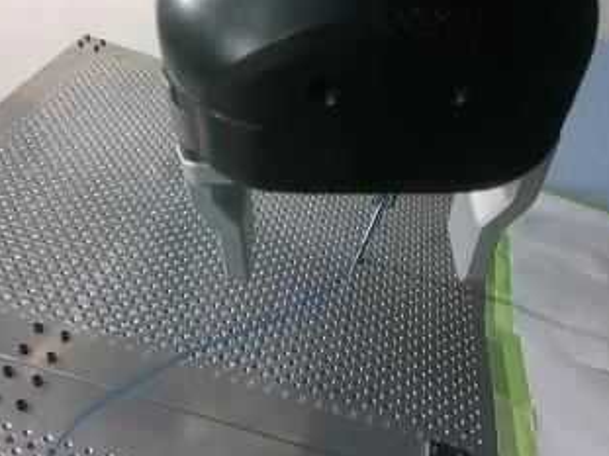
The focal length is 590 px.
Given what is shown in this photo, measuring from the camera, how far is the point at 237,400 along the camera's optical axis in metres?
0.642

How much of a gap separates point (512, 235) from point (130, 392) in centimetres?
70.1

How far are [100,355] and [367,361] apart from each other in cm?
31.2

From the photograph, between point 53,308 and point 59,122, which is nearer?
point 53,308

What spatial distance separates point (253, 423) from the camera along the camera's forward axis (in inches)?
24.65

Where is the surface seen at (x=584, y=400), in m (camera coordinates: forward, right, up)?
(0.782, 0.371, -0.228)

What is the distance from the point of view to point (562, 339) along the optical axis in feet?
2.839

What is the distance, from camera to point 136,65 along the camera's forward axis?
1.132 m

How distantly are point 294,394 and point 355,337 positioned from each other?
127mm

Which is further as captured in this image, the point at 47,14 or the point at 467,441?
the point at 47,14

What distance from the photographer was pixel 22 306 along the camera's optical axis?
2.176ft

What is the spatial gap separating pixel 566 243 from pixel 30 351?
0.884m

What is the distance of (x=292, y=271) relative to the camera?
0.819 m

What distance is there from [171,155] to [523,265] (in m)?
0.598

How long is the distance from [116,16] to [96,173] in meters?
0.891

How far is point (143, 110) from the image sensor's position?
1023mm

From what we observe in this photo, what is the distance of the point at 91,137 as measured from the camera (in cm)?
92.7

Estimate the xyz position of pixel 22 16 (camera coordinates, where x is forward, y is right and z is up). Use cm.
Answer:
(164.6, -76.6, 57.4)

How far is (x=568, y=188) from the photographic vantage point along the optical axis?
4.245 ft

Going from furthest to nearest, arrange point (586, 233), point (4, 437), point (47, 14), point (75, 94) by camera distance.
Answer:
point (47, 14)
point (586, 233)
point (75, 94)
point (4, 437)

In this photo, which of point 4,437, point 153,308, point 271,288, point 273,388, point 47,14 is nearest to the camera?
point 4,437

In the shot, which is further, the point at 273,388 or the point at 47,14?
the point at 47,14

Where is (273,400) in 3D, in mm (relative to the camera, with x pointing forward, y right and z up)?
(654, -35, -191)
